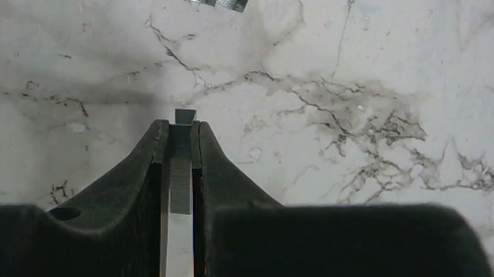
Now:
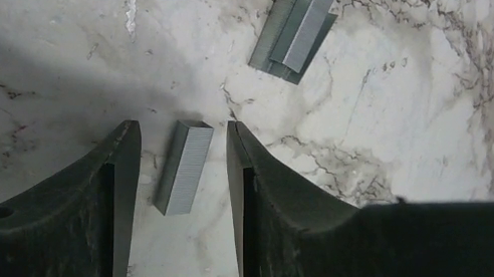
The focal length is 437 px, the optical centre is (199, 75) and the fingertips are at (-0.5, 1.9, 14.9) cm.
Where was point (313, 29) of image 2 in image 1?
out of view
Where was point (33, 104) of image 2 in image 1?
out of view
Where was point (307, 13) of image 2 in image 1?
out of view
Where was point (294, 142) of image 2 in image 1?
[264, 78]
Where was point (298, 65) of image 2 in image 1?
out of view
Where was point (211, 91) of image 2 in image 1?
[135, 30]
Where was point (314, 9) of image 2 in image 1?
out of view
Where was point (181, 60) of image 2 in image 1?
[87, 0]
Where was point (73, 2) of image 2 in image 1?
out of view
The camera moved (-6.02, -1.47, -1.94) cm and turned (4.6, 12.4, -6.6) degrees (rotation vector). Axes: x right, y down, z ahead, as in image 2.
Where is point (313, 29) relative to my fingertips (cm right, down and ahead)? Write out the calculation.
Same point in image 1: out of view, so can't triangulate
Estimated depth: about 18.1 cm
Right of the camera = (x - centre x) * depth / focal length = (313 - 199) * 18.1 / 437 = 4.7 cm
Down from the camera = (y - centre y) * depth / focal length = (29 - 75) * 18.1 / 437 = -1.9 cm
Offset = (right, down, depth) - fingertips = (4.7, -1.9, 18.1) - (-0.5, 1.9, 14.9) = (5.2, -3.8, 3.2) cm
Between the fingers? no
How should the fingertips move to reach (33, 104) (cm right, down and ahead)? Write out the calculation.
Same point in image 1: out of view, so can't triangulate
Estimated depth: about 13.1 cm
Right of the camera = (x - centre x) * depth / focal length = (33 - 199) * 13.1 / 437 = -5.0 cm
Down from the camera = (y - centre y) * depth / focal length = (104 - 75) * 13.1 / 437 = 0.9 cm
Offset = (right, down, depth) - fingertips = (-5.0, 0.9, 13.1) - (-0.5, 1.9, 14.9) = (-4.5, -1.0, -1.8) cm
Between the fingers? no
